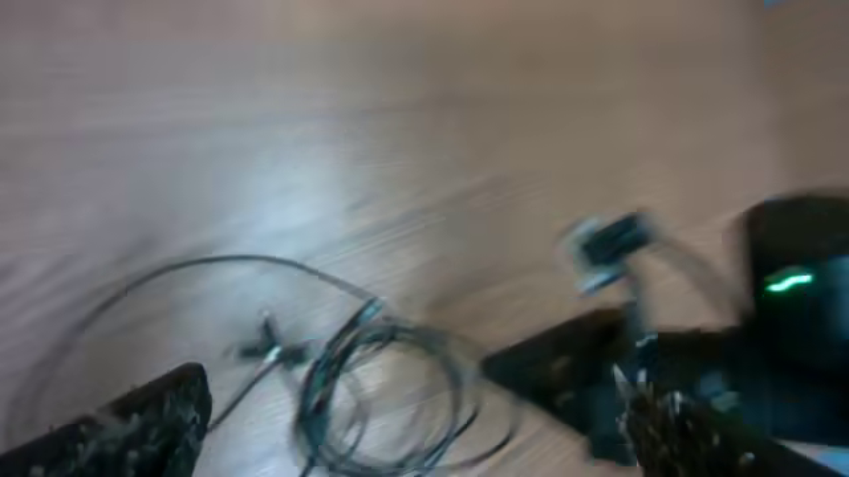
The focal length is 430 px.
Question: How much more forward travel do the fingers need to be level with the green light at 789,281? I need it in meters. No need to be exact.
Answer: 0.09 m

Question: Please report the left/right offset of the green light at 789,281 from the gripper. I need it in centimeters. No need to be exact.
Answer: 16 cm to the right

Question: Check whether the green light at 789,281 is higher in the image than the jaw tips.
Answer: yes

